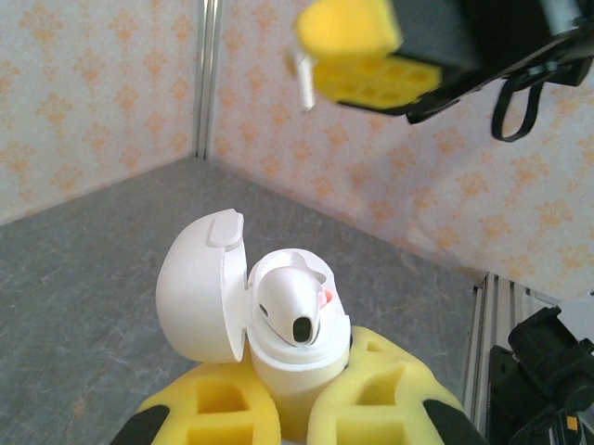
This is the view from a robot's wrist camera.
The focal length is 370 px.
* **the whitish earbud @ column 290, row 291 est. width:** 0.012 m
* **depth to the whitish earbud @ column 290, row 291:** 0.067 m
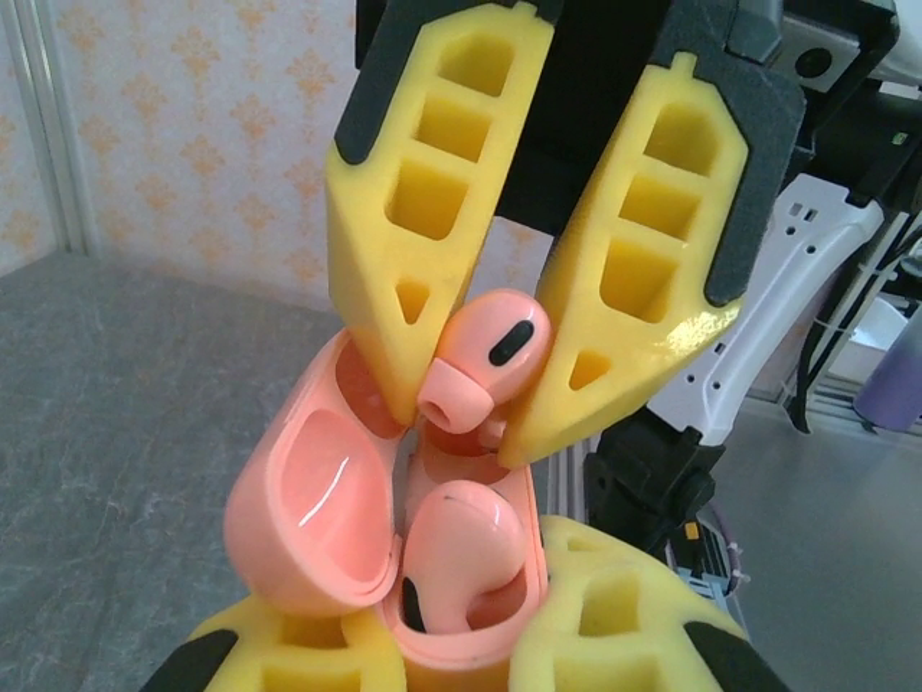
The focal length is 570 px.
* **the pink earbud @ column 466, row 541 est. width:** 0.016 m
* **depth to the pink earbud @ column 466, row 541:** 0.066 m
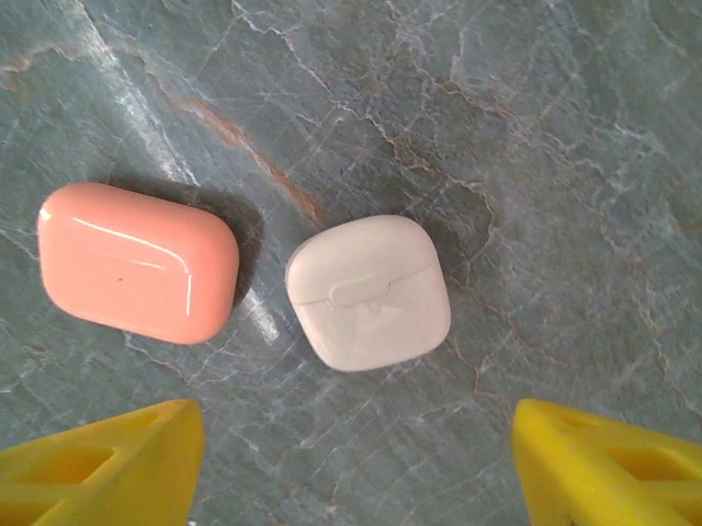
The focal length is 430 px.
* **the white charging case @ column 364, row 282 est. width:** 0.044 m
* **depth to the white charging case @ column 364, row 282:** 0.122 m
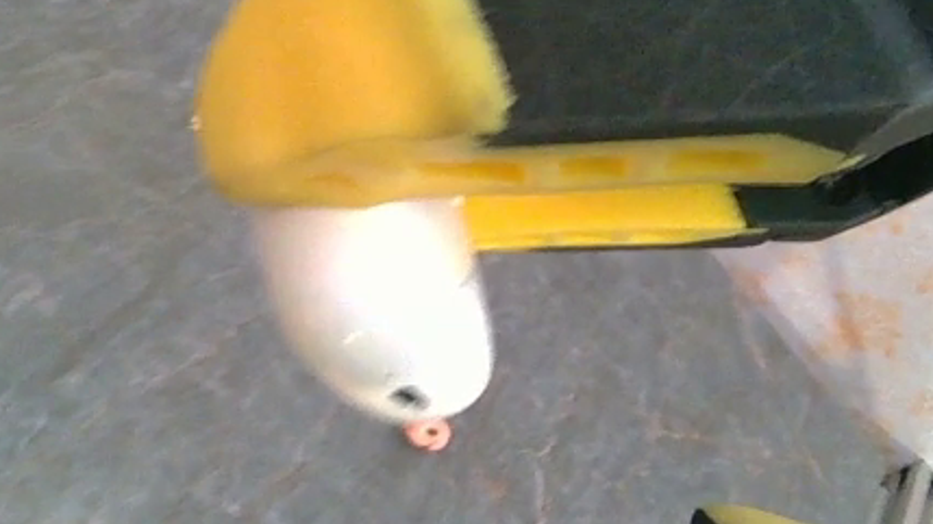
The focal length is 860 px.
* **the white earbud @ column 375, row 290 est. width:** 0.024 m
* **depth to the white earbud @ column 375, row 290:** 0.096 m
